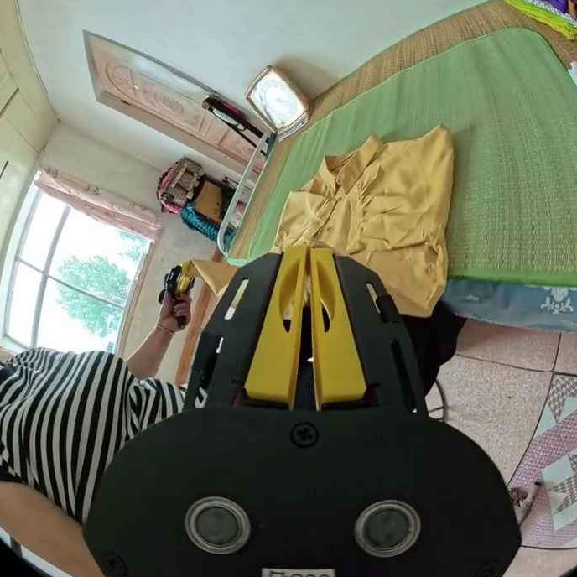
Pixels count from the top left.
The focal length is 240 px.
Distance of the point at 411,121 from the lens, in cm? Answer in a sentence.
Seen from the camera, the point at 411,121 lies at a depth of 43.1 centimetres.
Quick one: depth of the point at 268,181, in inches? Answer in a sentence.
In this image, the depth of the point at 268,181 is roughly 43.3 inches.
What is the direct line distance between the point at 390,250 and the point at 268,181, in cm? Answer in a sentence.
The point at 390,250 and the point at 268,181 are 89.1 centimetres apart.
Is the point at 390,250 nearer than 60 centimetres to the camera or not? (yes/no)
Yes
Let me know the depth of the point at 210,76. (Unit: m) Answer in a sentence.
The distance from the camera to the point at 210,76 is 0.972 metres.
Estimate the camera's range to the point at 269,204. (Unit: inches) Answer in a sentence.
The distance between the lens and the point at 269,204 is 39.1 inches.
